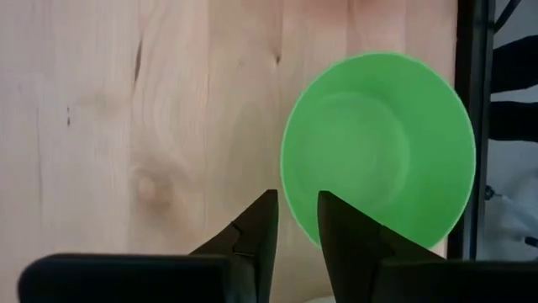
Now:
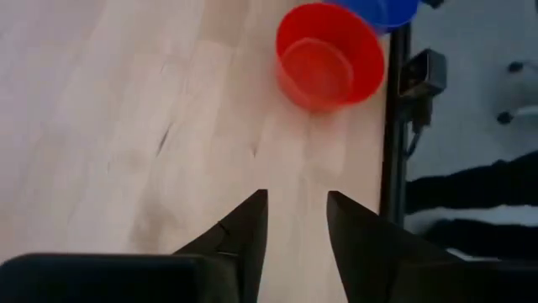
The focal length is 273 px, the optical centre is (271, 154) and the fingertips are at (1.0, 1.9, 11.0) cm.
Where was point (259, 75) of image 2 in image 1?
out of view
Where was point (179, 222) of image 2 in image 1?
[190, 177]
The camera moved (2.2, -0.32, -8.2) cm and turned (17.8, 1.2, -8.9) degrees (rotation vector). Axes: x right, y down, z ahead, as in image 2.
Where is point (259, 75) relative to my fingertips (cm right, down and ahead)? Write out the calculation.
In image 1: out of view, so can't triangulate
Depth ≈ 30.1 cm
Right of the camera = (x - centre x) × depth / focal length = (259 - 271) × 30.1 / 273 = -1.3 cm
Down from the camera = (y - centre y) × depth / focal length = (75 - 154) × 30.1 / 273 = -8.7 cm
Offset = (right, down, depth) - fingertips = (-1.3, -8.7, 30.1) - (1.0, 1.9, 11.0) = (-2.3, -10.6, 19.1) cm
If I closed now, would that point be between the fingertips? no
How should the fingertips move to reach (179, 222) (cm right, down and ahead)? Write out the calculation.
In image 1: (190, 177)
Lens distortion: small
Without the rotation = (190, 177) rotated by (-17.8, -1.2, 8.9) degrees = (168, 253)
Shift in y = 253 - 222 = 31 px
Pixels from centre = 253 - 154 = 99 px
Depth = (focal length × move down - pixels from centre × move ahead) / shift = (273 × (-0.32) - 99 × (-8.2)) / 31 = (-87.36 - (-811.8)) / 31 = 724.44 / 31 = 23.4 cm
Right of the camera = (x - centre x) × depth / focal length = (179 - 271) × 23.4 / 273 = -7.9 cm
Down from the camera = (y - centre y) × depth / focal length = (222 - 154) × 23.4 / 273 = 5.8 cm
Offset = (right, down, depth) - fingertips = (-7.9, 5.8, 23.4) - (1.0, 1.9, 11.0) = (-8.9, 3.9, 12.4) cm
If I closed now, would that point be between the fingertips? no
